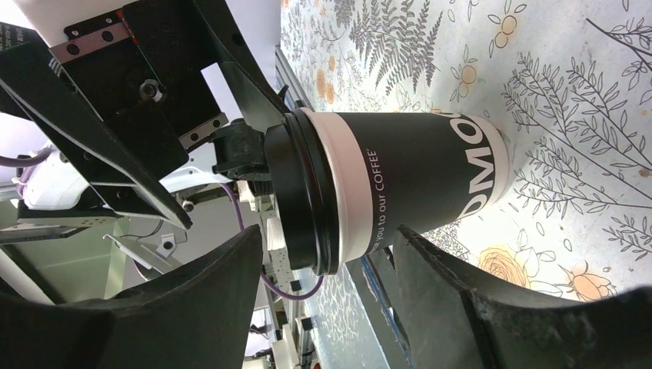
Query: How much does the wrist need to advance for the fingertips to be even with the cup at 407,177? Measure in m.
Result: 0.025 metres from the fingertips.
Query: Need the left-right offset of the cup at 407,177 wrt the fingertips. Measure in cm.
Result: Estimate: 3.8 centimetres to the right.
